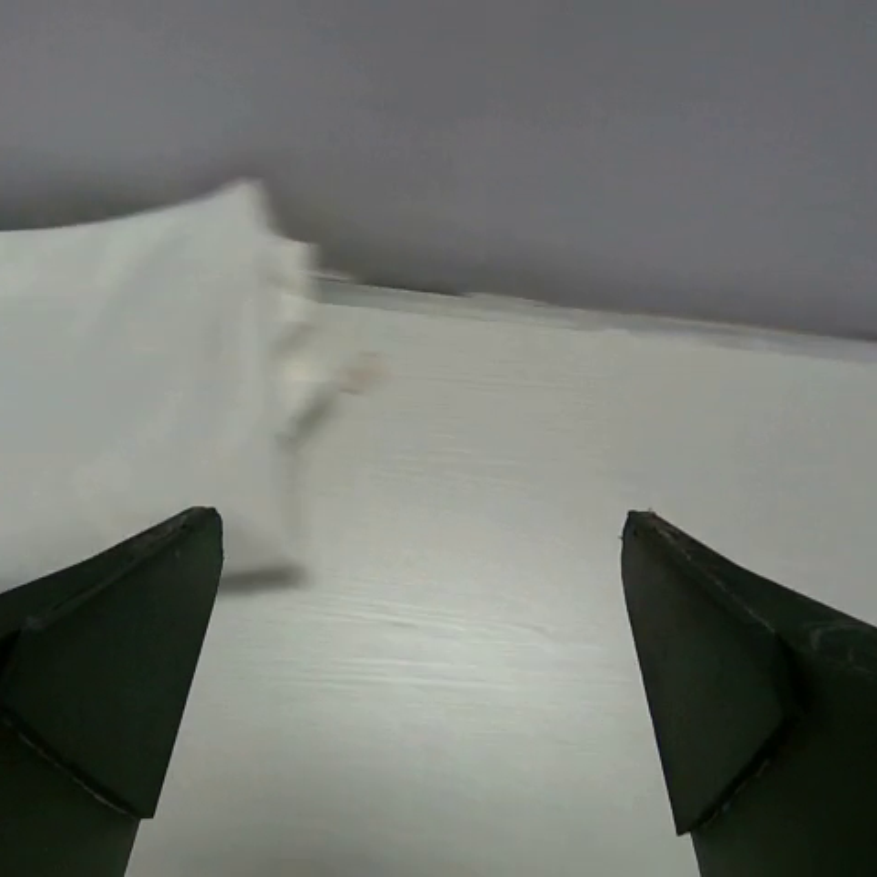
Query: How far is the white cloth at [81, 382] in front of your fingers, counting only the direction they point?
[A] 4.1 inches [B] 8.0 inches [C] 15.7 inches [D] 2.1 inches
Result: B
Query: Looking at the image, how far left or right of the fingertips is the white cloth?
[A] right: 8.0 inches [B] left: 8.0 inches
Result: B
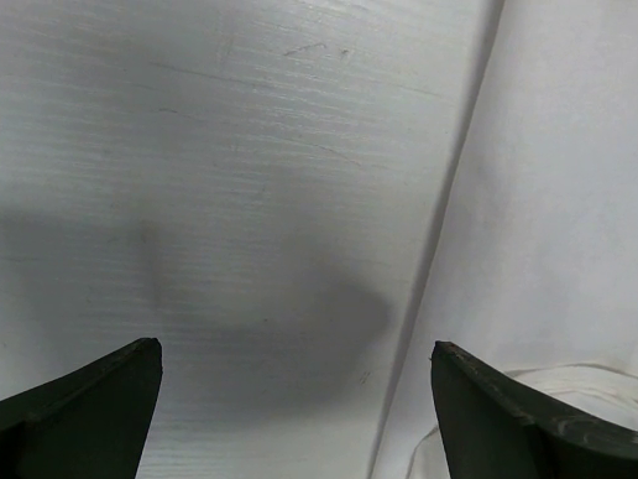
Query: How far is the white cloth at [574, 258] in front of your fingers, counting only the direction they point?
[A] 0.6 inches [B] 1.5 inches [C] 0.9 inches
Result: B
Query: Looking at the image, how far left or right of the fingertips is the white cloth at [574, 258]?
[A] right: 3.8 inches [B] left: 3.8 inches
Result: A
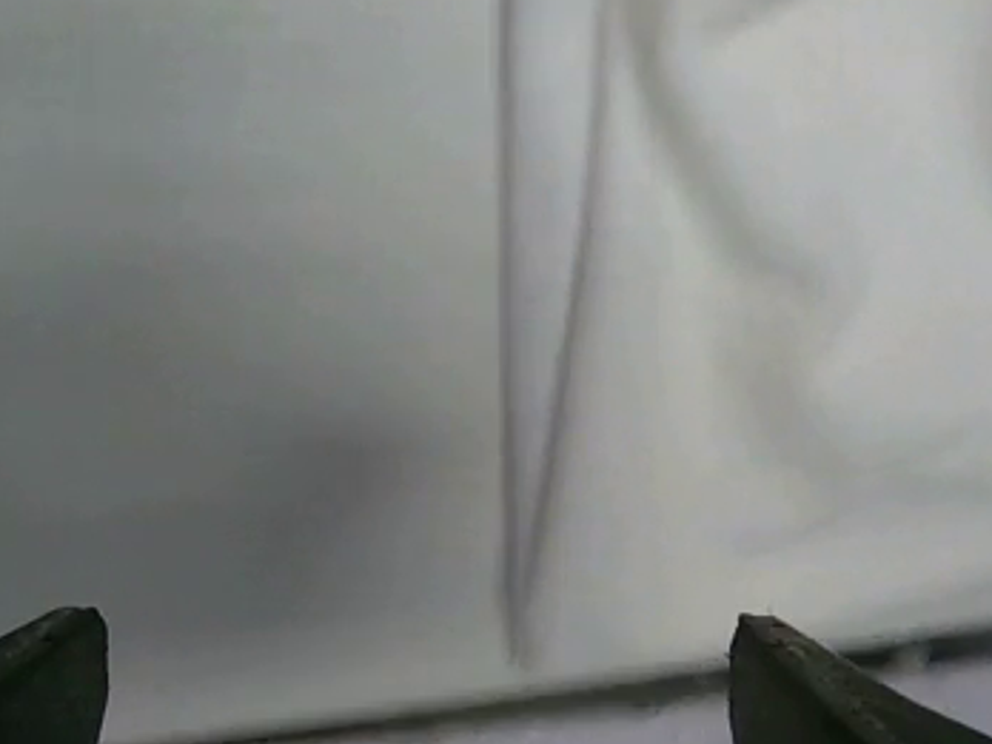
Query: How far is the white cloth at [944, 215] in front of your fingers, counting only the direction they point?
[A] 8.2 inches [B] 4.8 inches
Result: B
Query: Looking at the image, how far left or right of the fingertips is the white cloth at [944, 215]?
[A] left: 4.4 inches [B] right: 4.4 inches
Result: B
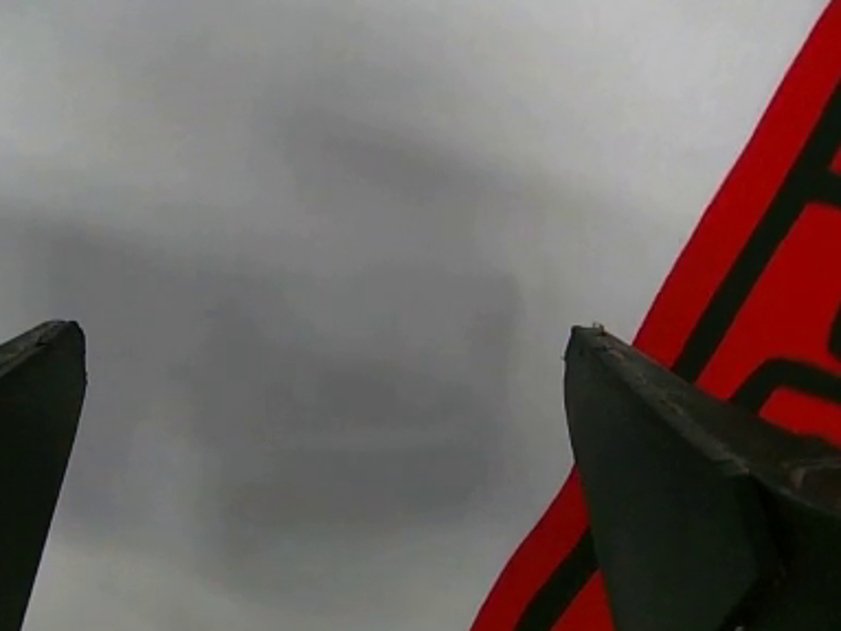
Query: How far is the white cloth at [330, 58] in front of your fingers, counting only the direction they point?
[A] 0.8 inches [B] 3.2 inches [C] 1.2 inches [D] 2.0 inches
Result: D
